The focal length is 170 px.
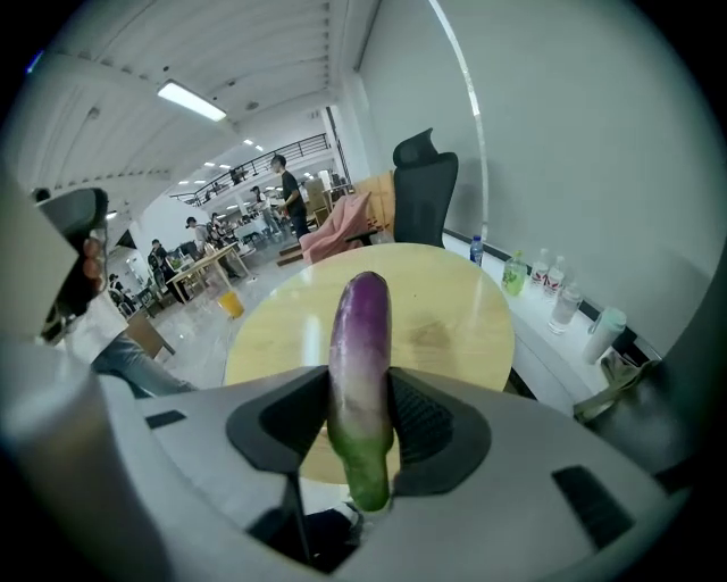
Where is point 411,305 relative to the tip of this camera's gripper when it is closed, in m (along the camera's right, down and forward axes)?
(0.099, -0.015, 0.200)

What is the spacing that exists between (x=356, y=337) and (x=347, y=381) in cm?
2.7

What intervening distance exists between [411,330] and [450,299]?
96mm

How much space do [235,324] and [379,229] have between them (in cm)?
213.4

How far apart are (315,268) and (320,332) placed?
0.976ft

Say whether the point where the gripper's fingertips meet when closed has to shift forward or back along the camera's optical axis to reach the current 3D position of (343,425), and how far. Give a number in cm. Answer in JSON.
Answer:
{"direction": "back", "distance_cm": 2.8}

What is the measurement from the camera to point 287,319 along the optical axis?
14.58 inches

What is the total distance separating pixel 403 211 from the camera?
1026mm

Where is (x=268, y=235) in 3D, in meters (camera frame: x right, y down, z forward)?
(-2.422, -1.269, 4.077)

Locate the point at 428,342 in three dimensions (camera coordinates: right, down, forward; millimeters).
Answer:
(98, 85, 234)

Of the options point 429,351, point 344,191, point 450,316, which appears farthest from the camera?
point 344,191

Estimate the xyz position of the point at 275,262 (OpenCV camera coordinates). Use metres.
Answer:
(-1.783, -0.466, 3.327)

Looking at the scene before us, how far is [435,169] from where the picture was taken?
28.21 inches

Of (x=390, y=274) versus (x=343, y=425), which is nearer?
(x=343, y=425)

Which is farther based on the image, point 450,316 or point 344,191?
point 344,191

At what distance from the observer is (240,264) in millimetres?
3163

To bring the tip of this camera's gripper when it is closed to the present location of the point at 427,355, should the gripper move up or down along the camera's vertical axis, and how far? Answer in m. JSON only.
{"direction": "down", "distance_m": 0.044}

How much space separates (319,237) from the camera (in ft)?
5.60

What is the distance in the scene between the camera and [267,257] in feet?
12.10

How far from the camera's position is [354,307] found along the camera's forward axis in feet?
0.38

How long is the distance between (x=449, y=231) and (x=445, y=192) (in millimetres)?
555

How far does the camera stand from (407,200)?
38.27 inches

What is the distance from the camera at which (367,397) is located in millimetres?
88

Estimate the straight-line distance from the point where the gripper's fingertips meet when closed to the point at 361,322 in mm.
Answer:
29

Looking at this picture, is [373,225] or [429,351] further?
[373,225]

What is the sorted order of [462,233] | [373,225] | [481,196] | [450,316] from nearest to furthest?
[450,316], [481,196], [462,233], [373,225]

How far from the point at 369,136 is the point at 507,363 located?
259.8cm
